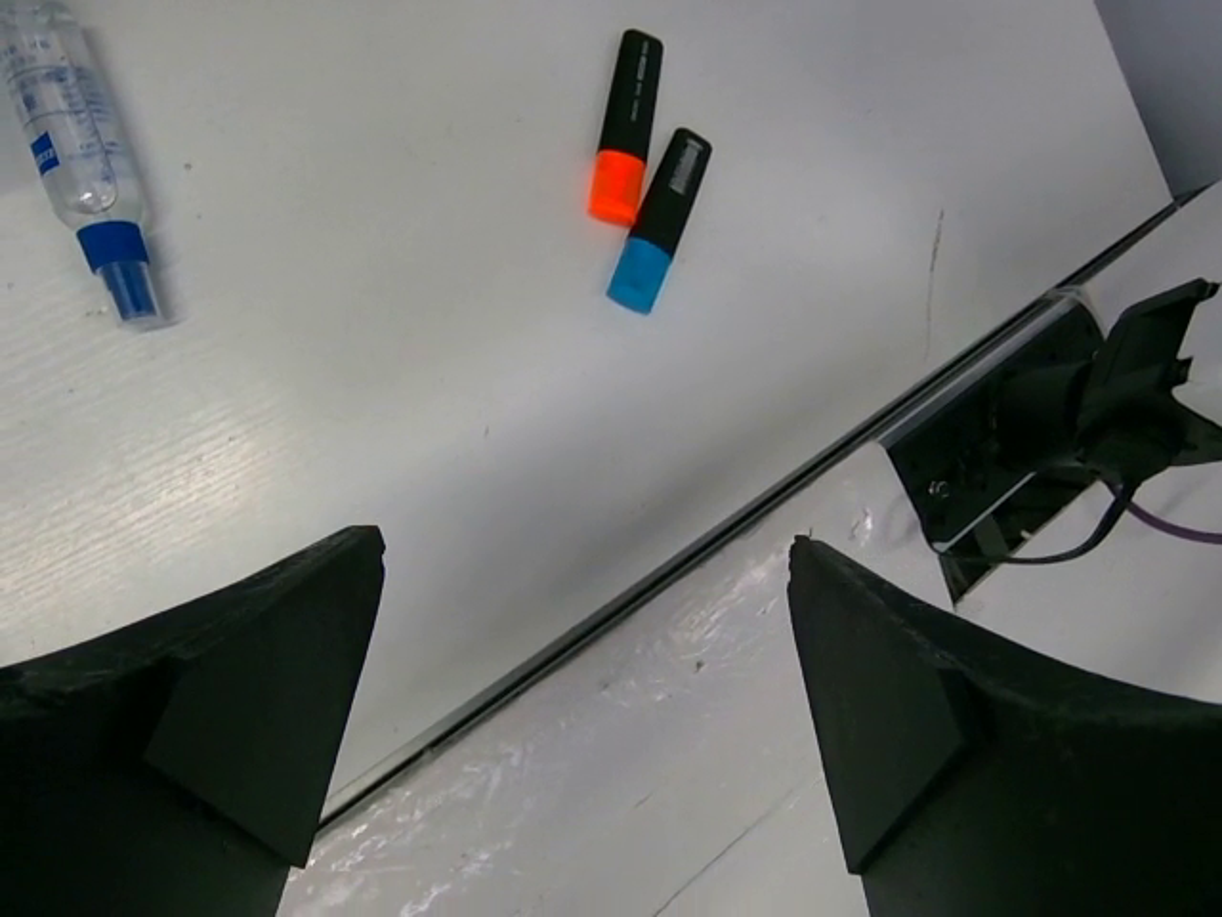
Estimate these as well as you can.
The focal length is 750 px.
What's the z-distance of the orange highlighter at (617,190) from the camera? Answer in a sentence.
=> It's roughly 387 mm from the lens.
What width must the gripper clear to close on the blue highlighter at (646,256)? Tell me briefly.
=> Around 25 mm, I'd say.
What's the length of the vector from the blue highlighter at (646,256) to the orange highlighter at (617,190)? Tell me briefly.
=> roughly 37 mm
